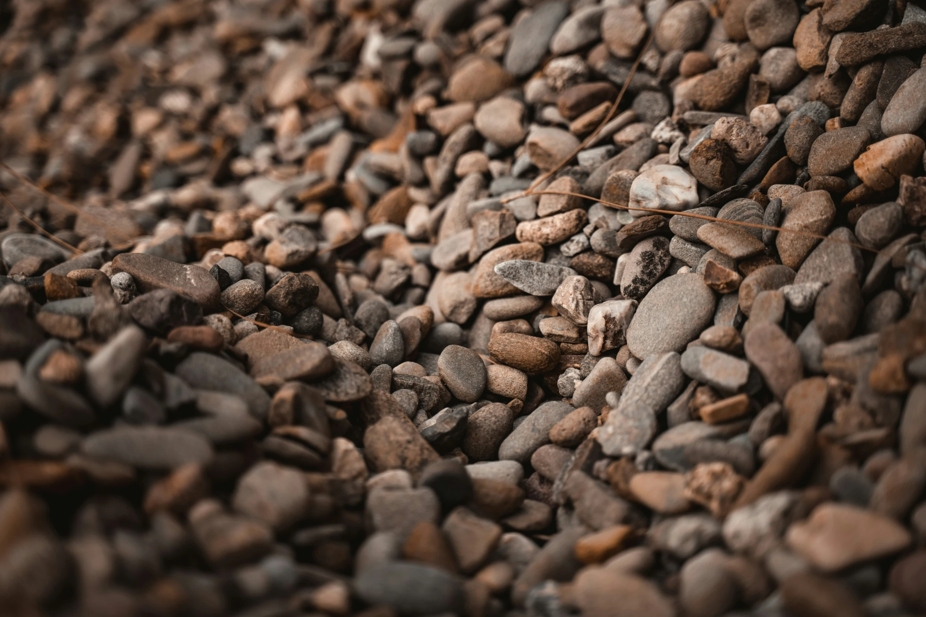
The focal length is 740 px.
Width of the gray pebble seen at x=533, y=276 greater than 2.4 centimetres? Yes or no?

No.

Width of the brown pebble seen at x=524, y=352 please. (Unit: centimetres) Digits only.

1.3

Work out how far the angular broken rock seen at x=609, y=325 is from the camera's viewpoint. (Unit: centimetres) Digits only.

26.7

